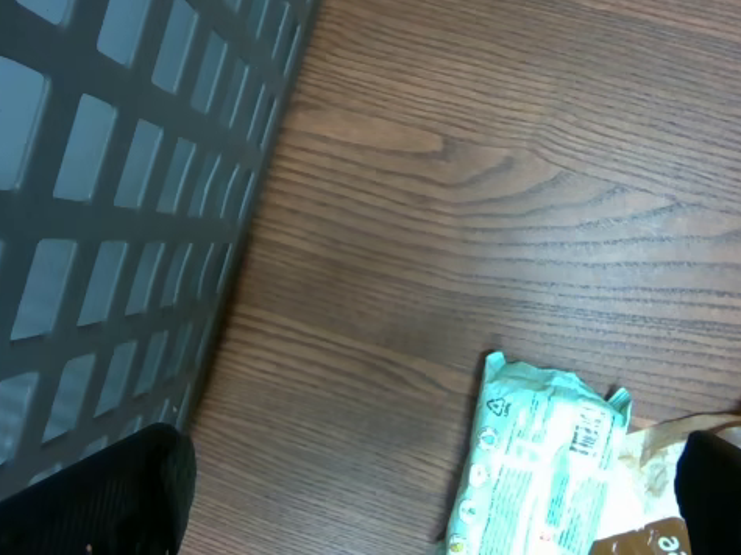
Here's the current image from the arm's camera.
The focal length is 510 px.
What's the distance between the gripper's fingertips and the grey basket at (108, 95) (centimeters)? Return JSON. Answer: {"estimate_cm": 12.0}
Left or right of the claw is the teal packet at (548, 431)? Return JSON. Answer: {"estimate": "right"}
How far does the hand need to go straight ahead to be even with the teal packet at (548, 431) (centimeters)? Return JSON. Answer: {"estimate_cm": 12.6}
